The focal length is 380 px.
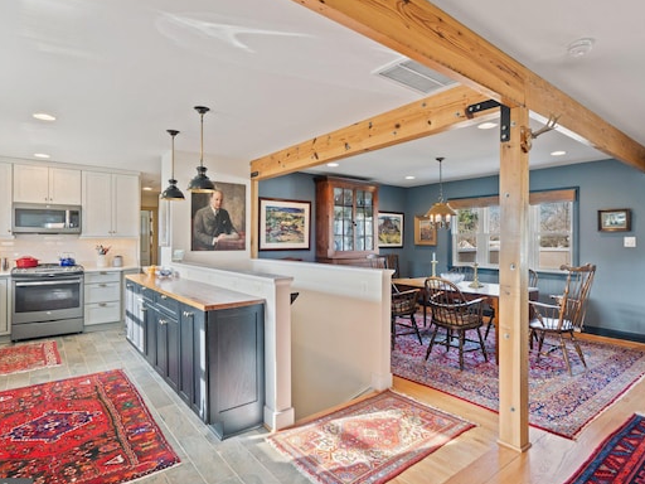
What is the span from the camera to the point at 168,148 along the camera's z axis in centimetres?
466

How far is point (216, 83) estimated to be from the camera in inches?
108

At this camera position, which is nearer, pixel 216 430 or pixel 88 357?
pixel 216 430

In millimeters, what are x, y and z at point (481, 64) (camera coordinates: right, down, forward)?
(858, -950, 1977)

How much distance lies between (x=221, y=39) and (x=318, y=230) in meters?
4.49

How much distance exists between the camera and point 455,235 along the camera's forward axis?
715 centimetres

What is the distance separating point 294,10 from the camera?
181 cm

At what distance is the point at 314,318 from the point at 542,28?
10.8 ft

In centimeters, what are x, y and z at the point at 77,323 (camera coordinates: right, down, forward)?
(-332, 111, 546)

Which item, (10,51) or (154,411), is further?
(154,411)

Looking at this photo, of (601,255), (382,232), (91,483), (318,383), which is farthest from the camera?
(382,232)

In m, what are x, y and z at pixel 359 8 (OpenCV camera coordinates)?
(0.15, -0.91, 1.47)

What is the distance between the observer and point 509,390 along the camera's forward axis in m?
2.37

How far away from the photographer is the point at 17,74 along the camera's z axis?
8.67ft

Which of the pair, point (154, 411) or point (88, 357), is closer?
point (154, 411)

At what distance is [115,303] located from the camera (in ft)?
19.0

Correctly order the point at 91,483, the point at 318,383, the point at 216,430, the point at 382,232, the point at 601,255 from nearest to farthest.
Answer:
the point at 91,483 < the point at 216,430 < the point at 318,383 < the point at 601,255 < the point at 382,232

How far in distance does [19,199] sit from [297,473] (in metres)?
5.36

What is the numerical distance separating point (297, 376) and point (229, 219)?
2273 millimetres

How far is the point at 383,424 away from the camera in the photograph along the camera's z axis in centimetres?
274

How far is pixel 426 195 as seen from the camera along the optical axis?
762cm

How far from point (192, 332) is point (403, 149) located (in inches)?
126

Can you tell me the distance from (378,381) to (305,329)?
46.7 inches
